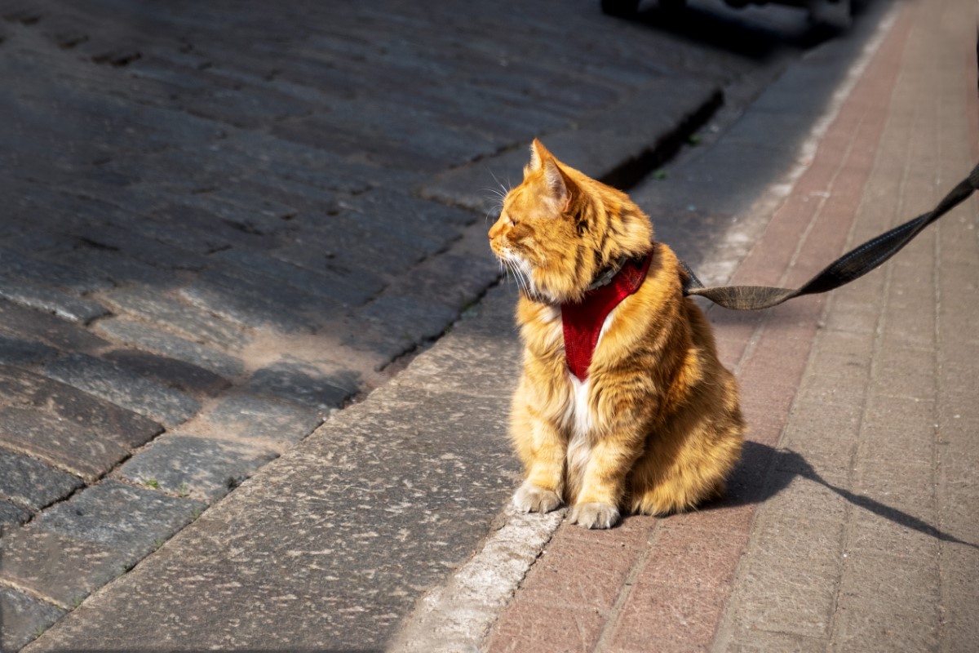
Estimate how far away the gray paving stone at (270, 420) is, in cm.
321.1
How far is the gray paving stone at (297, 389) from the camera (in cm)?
346.5
